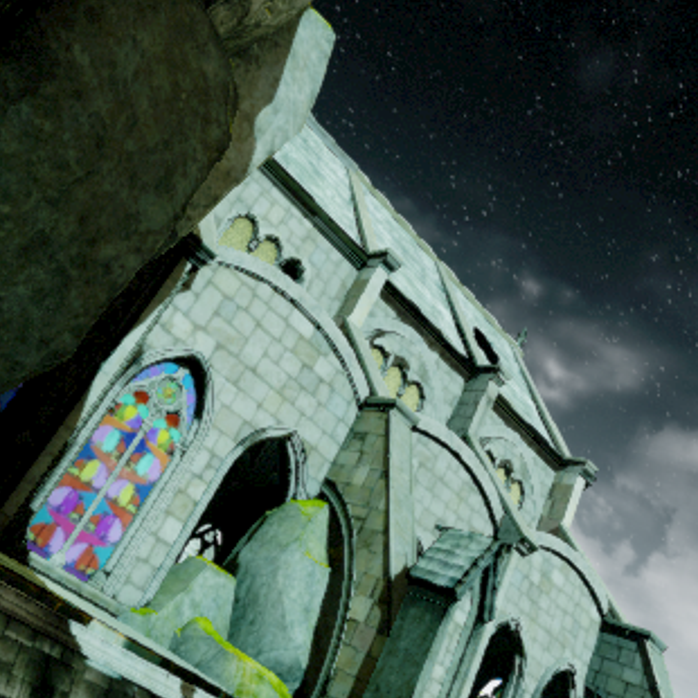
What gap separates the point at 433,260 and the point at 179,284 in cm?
1808

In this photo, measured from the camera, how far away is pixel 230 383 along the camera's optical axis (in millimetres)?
14967

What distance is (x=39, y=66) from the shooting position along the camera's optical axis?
5.35 meters

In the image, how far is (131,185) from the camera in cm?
678

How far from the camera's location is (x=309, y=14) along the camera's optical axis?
11.4 metres

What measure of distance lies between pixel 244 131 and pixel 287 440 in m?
7.62

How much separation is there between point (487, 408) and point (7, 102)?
66.2 ft

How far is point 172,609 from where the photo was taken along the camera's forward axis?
13.7 meters

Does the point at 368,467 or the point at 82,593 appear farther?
the point at 368,467

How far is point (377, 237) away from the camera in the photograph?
25.0 metres

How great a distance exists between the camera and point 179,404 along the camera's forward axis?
47.5 ft

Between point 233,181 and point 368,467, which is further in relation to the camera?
point 368,467

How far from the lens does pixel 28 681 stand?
30.5 feet

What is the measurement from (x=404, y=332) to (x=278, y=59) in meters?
13.0

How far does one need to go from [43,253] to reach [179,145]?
6.15 feet

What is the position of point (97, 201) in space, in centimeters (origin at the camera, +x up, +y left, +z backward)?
(138, 233, -647)

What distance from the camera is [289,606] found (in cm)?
1397

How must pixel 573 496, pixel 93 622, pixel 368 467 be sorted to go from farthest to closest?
pixel 573 496 → pixel 368 467 → pixel 93 622

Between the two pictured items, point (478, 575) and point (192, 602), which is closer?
point (478, 575)

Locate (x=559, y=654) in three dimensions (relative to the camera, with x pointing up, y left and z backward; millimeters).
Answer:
(-8553, -5947, -21788)

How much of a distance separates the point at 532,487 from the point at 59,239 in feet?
75.9

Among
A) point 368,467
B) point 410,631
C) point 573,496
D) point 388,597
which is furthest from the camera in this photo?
point 573,496

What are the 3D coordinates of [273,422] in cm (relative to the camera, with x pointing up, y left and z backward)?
(-152, 163, -1564)
